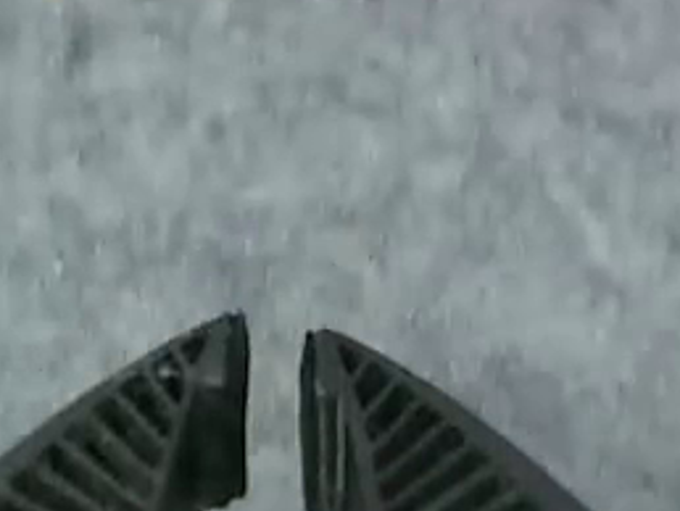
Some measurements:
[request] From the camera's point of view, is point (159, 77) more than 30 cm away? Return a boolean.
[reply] False
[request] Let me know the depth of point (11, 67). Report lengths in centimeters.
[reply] 20.5 cm.
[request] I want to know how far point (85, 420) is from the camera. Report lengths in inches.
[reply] 4.2 in.
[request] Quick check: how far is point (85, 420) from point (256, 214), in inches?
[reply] 3.7 in.
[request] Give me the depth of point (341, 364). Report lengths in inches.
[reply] 4.9 in.
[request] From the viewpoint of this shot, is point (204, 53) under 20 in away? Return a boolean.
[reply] True
